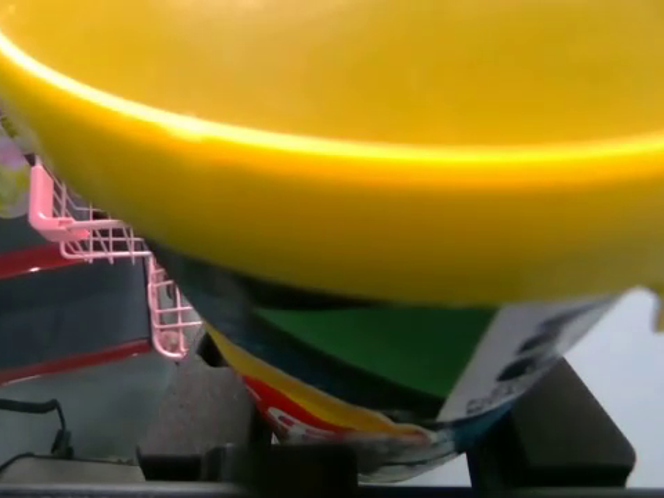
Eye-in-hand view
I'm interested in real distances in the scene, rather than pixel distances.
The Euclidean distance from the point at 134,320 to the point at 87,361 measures 17.1cm.
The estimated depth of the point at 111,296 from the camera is 101.3cm.
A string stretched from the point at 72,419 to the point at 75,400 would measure 4.3cm.
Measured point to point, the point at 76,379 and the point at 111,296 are 24.4cm apart.
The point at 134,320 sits 100.4cm from the camera.
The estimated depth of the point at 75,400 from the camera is 105.8cm.
